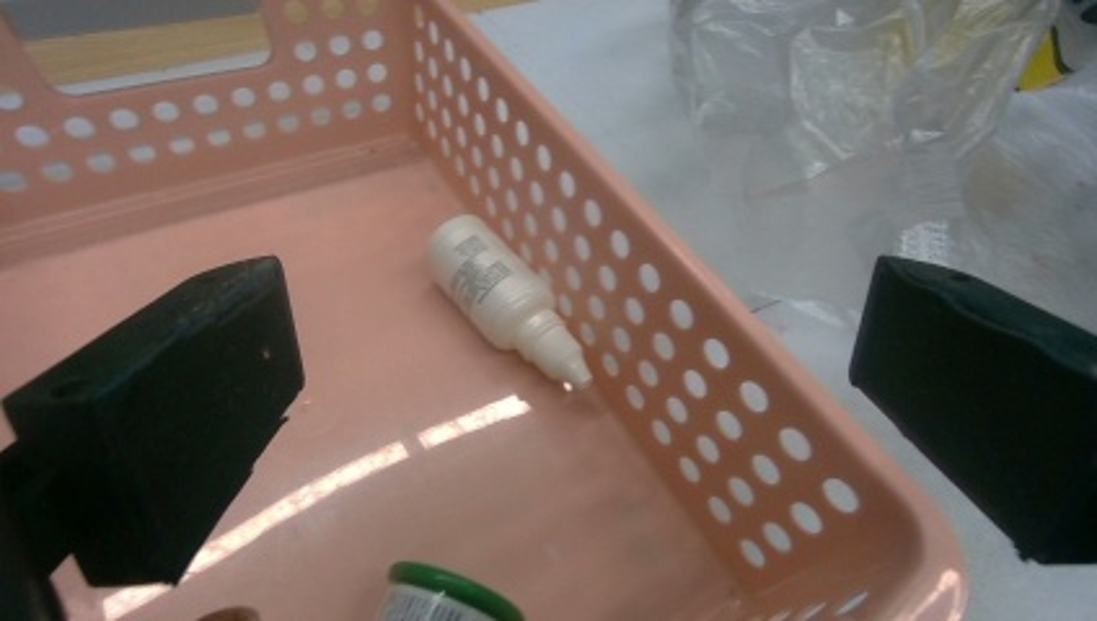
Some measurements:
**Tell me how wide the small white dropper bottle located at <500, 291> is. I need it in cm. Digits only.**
3.1

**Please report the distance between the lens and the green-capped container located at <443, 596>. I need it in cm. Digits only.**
13.7

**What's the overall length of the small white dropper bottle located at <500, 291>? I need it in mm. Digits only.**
83

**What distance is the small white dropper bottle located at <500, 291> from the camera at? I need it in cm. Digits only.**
20.5

